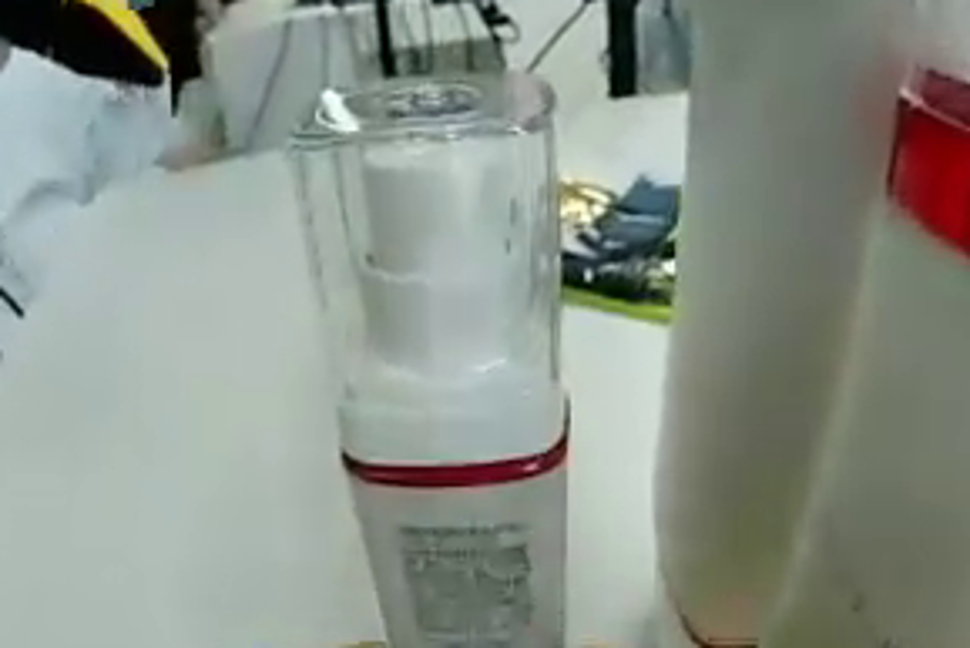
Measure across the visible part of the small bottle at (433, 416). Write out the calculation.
Real size ≈ 2.5 cm
Edges: (341, 421), (565, 409)
Size in pixels = √((565 - 341)² + (421 - 409)²) = 224 px
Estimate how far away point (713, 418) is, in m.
0.10
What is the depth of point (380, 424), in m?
0.08
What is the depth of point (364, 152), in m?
0.07
